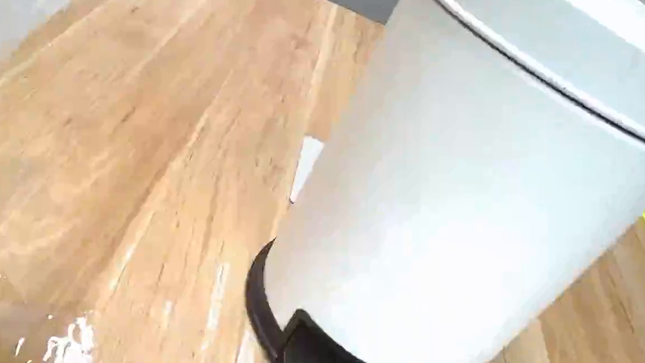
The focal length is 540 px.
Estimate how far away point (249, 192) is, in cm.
46.9
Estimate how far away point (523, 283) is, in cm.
26.7
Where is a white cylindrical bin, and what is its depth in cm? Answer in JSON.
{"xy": [525, 105], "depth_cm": 21.1}
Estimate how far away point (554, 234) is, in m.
0.243
